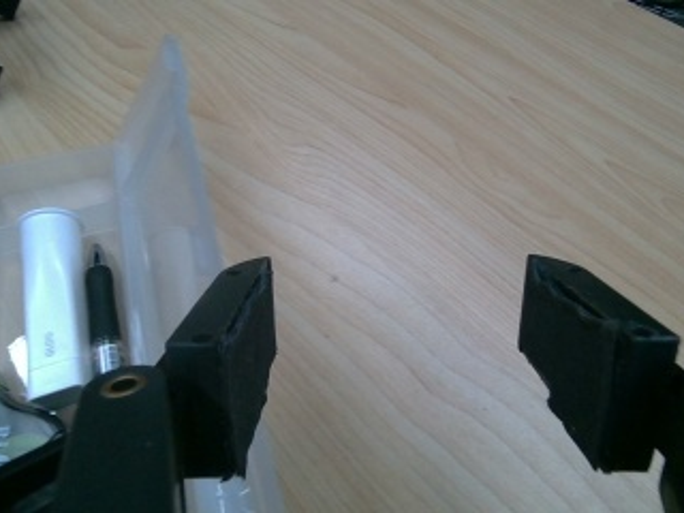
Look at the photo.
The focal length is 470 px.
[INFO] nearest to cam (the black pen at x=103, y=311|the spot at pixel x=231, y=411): The spot at pixel x=231, y=411
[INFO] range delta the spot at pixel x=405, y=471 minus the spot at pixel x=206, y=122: -10.6 cm
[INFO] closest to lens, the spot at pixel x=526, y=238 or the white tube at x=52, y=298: The white tube at x=52, y=298
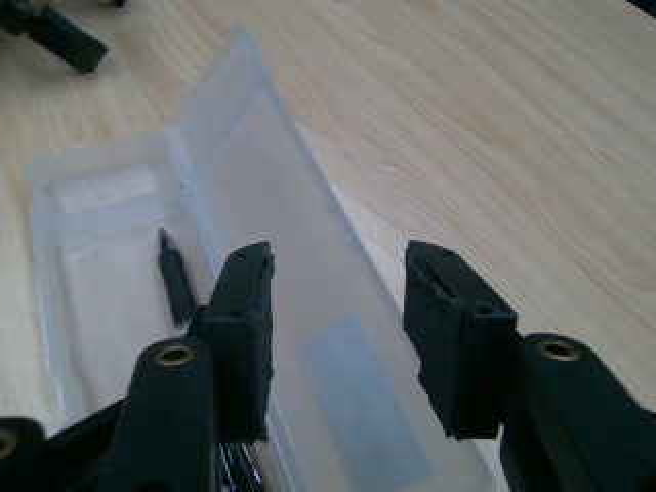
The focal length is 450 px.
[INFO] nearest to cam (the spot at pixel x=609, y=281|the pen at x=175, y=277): The pen at x=175, y=277
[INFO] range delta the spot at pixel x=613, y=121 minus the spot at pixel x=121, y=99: 4.9 cm
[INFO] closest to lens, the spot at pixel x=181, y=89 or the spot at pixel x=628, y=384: The spot at pixel x=628, y=384
